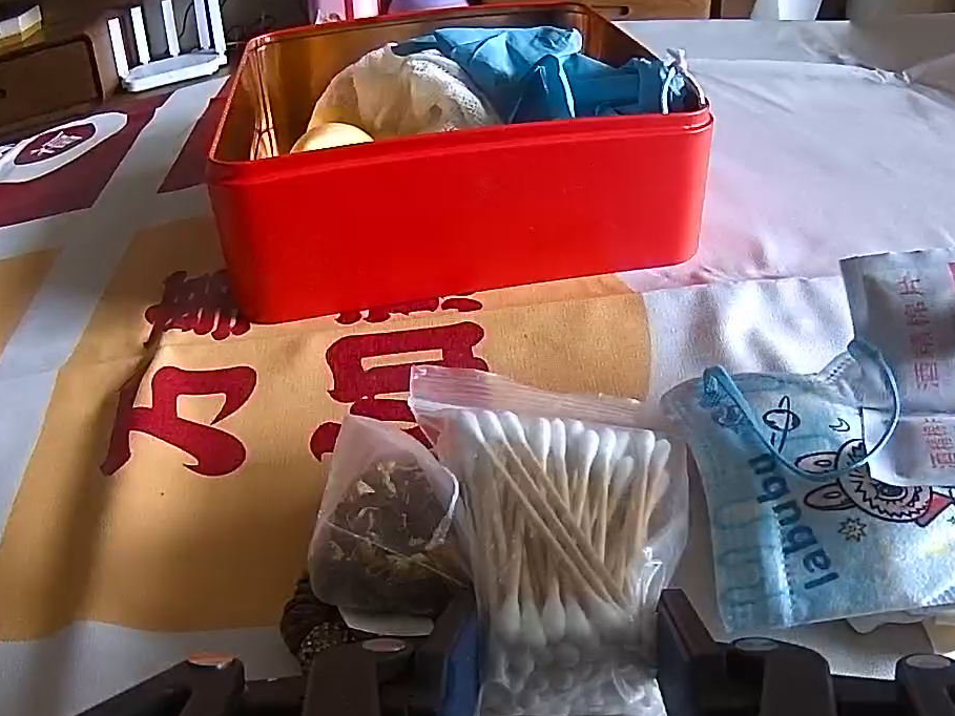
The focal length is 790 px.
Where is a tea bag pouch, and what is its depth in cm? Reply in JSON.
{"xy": [382, 524], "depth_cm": 15.6}
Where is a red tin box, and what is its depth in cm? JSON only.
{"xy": [460, 213], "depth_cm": 25.2}
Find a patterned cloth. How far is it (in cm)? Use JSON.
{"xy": [0, 404], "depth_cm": 22.7}
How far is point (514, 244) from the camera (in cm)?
26.5
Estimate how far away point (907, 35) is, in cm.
52.5
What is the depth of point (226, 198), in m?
0.228
